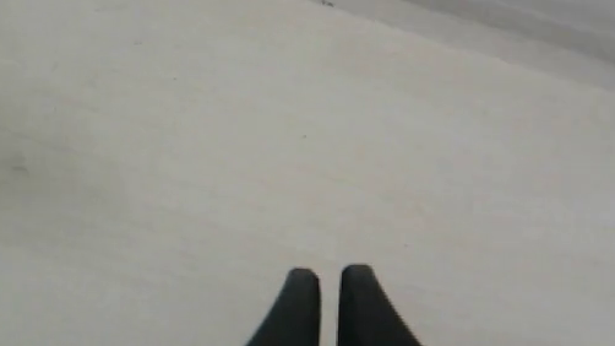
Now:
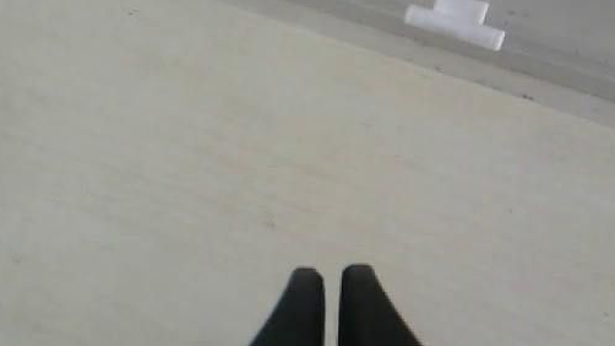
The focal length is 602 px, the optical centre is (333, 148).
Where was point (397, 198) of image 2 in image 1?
[176, 130]
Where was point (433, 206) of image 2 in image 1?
[217, 138]
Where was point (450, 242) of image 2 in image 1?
[236, 179]
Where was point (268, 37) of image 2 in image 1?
out of view
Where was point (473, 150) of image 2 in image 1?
[265, 69]
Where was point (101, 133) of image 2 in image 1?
out of view
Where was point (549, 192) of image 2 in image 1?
[349, 114]
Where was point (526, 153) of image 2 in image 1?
[325, 71]
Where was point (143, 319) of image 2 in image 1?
out of view
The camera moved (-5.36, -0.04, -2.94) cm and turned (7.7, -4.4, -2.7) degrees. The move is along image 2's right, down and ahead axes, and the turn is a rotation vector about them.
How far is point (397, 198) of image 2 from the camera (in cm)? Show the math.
Match in image 1: (176, 130)
Lens distortion: small
With the camera's turn undone = (176, 130) rotated by (-7.7, 4.4, 2.7) degrees = (223, 205)
Shift in x = 223 - 397 = -174 px
Pixels from centre = 223 - 333 = -110 px
Depth = (focal length * move right - pixels from centre * move ahead) / shift = (602 * (-5.36) - (-110) * (-2.94)) / (-174) = (-3226.72 - 323.4) / (-174) = -3550.12 / (-174) = 20.4 cm
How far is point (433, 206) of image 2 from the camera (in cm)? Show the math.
Match in image 1: (217, 138)
Lens distortion: small
With the camera's turn undone = (217, 138) rotated by (-7.7, 4.4, 2.7) degrees = (263, 215)
Shift in x = 263 - 433 = -170 px
Pixels from centre = 263 - 333 = -70 px
Depth = (focal length * move right - pixels from centre * move ahead) / shift = (602 * (-5.36) - (-70) * (-2.94)) / (-170) = (-3226.72 - 205.8) / (-170) = -3432.52 / (-170) = 20.2 cm
